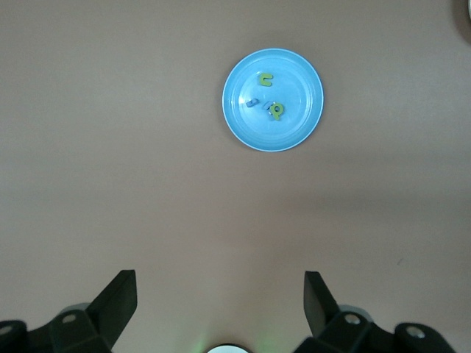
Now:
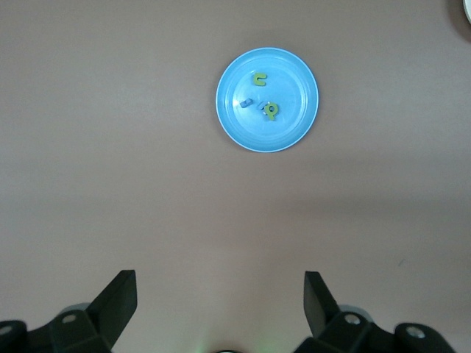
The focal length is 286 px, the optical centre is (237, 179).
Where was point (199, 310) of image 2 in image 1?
[201, 306]
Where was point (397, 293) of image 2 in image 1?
[396, 292]
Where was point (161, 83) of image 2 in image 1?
[168, 81]
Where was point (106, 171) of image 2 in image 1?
[112, 167]
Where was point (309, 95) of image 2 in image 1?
[314, 96]
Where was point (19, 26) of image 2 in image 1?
[28, 21]
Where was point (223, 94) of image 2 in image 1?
[229, 93]
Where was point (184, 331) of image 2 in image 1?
[186, 325]
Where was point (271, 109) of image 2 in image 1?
[276, 110]
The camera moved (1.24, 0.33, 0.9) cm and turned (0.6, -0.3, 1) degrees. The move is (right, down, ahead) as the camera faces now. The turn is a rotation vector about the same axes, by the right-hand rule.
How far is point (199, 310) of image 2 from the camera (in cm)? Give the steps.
Match in image 1: (201, 306)
Lens distortion: small
Without the rotation = (201, 306) rotated by (-0.6, 0.3, -1) degrees = (205, 310)
Disparity in x = 205 - 199 = 6 px, too small to triangulate
Depth by eye ≈ 67.7 cm
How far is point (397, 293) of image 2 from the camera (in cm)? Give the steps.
Match in image 1: (396, 292)
Lens distortion: small
Without the rotation = (396, 292) rotated by (-0.6, 0.3, -1) degrees = (401, 293)
Disparity in x = 401 - 397 = 4 px, too small to triangulate
Depth by eye ≈ 63.9 cm
